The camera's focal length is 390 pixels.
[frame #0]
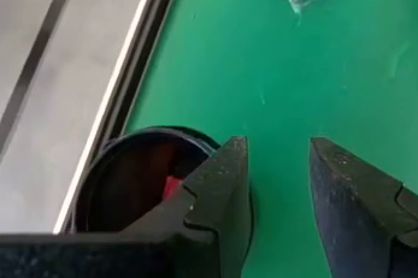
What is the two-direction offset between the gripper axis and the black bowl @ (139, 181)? Needs 11.7 cm to the left and 16.8 cm down to point at the black bowl @ (139, 181).
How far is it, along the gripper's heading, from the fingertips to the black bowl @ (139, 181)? Approx. 23.7 cm.
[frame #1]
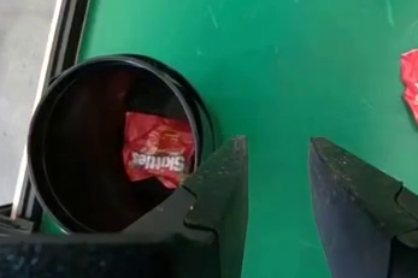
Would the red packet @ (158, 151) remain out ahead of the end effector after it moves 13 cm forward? Yes.
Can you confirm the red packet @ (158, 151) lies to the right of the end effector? No.
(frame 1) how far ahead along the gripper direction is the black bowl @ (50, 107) Approximately 19.6 cm.
